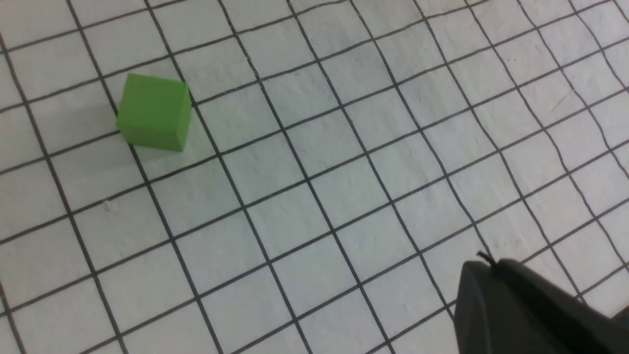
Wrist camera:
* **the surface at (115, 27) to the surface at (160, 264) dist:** 16.6 cm
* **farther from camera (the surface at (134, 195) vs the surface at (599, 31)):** the surface at (599, 31)
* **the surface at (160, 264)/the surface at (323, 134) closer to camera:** the surface at (160, 264)
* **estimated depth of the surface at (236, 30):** 32.5 cm
